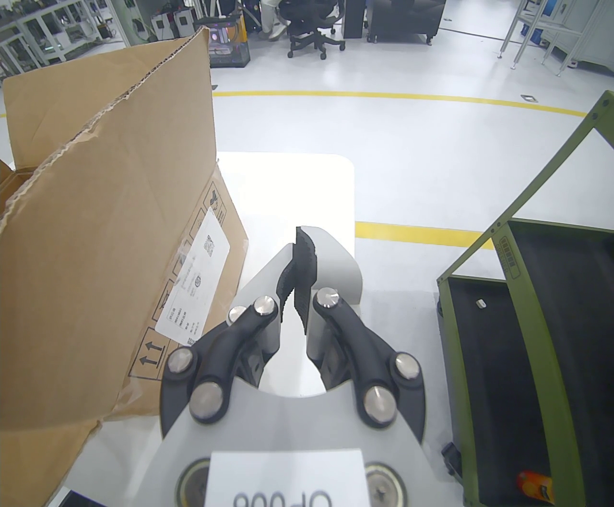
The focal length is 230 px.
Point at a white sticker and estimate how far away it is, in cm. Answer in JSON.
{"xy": [186, 308], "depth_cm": 21.6}
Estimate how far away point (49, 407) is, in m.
0.082
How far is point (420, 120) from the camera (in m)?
1.645
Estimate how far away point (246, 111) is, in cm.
185.9
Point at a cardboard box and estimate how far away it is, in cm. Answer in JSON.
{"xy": [107, 206], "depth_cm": 9.9}
